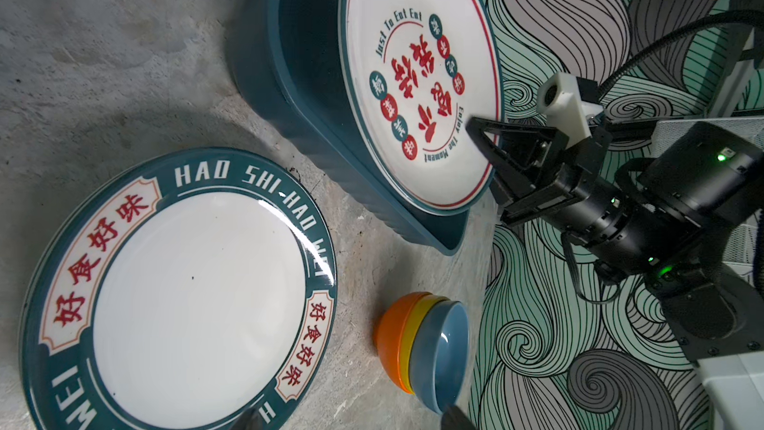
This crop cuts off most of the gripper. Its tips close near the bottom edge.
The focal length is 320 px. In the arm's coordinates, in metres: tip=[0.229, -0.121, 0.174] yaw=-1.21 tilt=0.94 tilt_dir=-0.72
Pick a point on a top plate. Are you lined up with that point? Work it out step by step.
Top plate: pixel (417, 48)
Where the gripper would land if it went straight down: (144, 314)
Error right in the picture ≈ 0.171 m
Error up in the picture ≈ 0.178 m
Picture right, in the arm's axes = (cos(yaw), sin(yaw)) = (cos(-1.21), sin(-1.21)) = (0.353, -0.936)
Picture up, in the arm's axes = (-sin(yaw), cos(yaw)) = (0.936, 0.353)
Move = error right × picture right + error up × picture up = 0.171 × (0.353, -0.936) + 0.178 × (0.936, 0.353) = (0.227, -0.097) m
New position = tip + move = (0.229, -0.121) + (0.227, -0.097) = (0.456, -0.218) m
Distance to move = √(0.227² + (-0.097)²) = 0.247 m
Lined up (within 0.02 m)? 0.247 ≥ 0.02, so no
